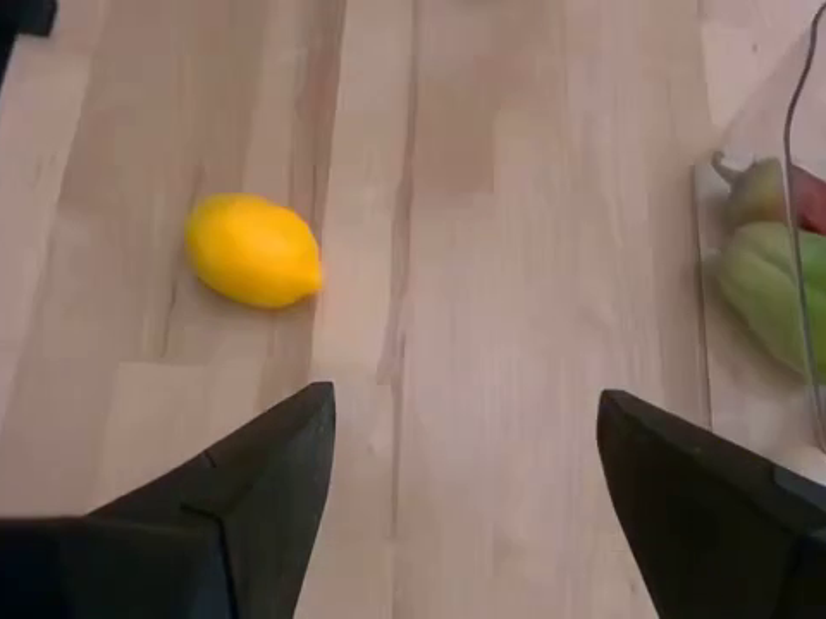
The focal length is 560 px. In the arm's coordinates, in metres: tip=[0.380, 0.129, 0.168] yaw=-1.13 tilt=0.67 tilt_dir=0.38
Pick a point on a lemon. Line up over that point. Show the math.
Lemon: at (252, 246)
Going straight down, the gripper lands at: (426, 459)
Error right in the image ≈ -0.081 m
Error up in the image ≈ 0.089 m
Image right, in the arm's axes = (cos(yaw), sin(yaw)) = (cos(-1.13), sin(-1.13)) = (0.427, -0.904)
Image up, in the arm's axes = (-sin(yaw), cos(yaw)) = (0.904, 0.427)
Move = error right × image right + error up × image up = -0.081 × (0.427, -0.904) + 0.089 × (0.904, 0.427) = (0.046, 0.111) m
New position = tip + move = (0.380, 0.129) + (0.046, 0.111) = (0.426, 0.240) m
Length of the move = √(0.046² + 0.111²) = 0.120 m
Already lined up (within 0.02 m)? 0.120 ≥ 0.02, so no
